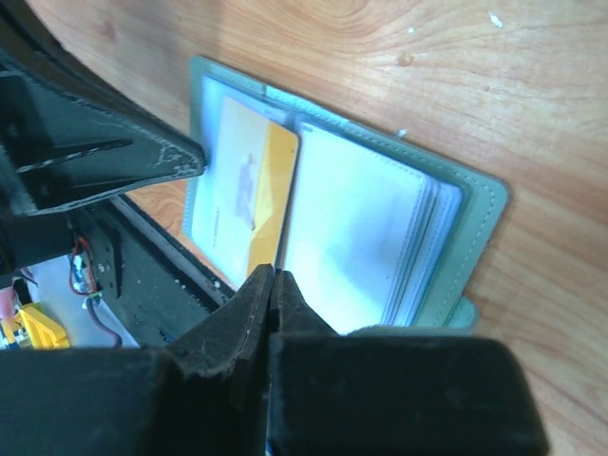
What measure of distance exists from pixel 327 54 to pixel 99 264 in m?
0.319

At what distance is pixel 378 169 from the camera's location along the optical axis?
13.7cm

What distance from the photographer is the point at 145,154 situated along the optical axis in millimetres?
191

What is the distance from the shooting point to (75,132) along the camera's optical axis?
0.178m

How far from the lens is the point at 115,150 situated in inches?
7.34

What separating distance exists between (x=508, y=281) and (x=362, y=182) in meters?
0.056

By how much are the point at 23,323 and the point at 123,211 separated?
1.666 ft

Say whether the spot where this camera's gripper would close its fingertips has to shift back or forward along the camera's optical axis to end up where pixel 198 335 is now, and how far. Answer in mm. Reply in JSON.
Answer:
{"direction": "back", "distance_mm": 67}

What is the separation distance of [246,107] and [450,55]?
8.6 centimetres

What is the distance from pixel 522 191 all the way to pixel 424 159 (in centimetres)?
3.0

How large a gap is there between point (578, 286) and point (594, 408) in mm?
38

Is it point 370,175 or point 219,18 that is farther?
point 219,18

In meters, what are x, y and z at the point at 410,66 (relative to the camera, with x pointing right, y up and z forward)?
(0.033, 0.050, 0.127)

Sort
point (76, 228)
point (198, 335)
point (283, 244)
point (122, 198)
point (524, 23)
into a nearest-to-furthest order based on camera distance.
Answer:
point (198, 335), point (524, 23), point (283, 244), point (122, 198), point (76, 228)

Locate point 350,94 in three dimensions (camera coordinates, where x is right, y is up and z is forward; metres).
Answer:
(0.016, 0.048, 0.146)

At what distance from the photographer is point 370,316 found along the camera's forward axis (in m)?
0.157

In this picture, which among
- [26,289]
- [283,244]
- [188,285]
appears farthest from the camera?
[26,289]

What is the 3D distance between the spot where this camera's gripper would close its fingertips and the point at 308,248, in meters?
0.025

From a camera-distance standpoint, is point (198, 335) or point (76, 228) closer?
point (198, 335)

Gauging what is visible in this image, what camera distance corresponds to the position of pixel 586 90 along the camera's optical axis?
10.0 cm

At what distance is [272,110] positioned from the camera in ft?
0.538

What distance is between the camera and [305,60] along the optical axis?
15.4 cm

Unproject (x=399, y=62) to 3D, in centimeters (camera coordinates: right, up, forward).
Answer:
(3.0, 5.3, 13.0)

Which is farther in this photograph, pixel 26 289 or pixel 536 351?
pixel 26 289

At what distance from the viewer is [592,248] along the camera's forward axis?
0.108m

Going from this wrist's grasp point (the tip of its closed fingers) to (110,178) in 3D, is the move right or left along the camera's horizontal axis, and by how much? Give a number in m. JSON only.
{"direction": "left", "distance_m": 0.083}

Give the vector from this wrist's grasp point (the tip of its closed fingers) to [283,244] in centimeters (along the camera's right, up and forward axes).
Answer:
(0.2, 1.0, 2.9)
